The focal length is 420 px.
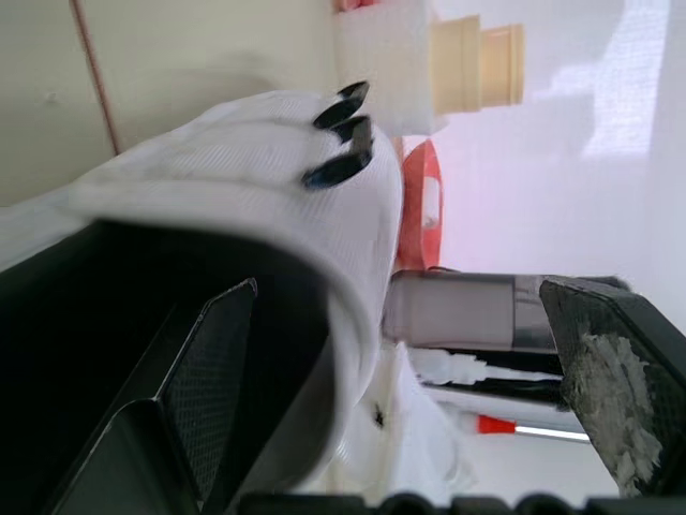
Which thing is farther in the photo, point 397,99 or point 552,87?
point 552,87

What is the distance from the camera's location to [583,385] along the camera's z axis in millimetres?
83

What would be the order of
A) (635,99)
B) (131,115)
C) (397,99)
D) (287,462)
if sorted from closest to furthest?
1. (287,462)
2. (131,115)
3. (397,99)
4. (635,99)

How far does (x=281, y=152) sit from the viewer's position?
0.090m

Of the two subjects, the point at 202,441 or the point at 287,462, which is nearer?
the point at 202,441

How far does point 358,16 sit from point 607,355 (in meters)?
0.277

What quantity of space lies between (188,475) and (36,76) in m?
0.101

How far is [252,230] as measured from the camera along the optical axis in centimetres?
7.0

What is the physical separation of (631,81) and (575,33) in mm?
93

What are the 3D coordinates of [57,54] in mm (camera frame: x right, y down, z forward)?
(-74, -53, 106)

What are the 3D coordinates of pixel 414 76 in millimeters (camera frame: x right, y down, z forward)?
(50, -132, 297)

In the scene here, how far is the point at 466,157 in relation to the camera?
0.600 metres

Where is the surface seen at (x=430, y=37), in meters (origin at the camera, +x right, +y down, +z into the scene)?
(0.062, -0.160, 0.296)

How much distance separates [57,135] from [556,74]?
1.950ft

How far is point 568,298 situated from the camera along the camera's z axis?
89mm

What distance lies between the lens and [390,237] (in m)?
0.109

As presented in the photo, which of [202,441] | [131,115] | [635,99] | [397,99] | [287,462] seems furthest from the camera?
[635,99]

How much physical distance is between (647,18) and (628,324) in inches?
23.98

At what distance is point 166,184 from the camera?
77mm

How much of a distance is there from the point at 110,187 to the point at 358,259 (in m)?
0.050

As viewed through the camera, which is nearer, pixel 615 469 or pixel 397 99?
pixel 615 469

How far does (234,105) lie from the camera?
0.118 m

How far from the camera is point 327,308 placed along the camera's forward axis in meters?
0.083
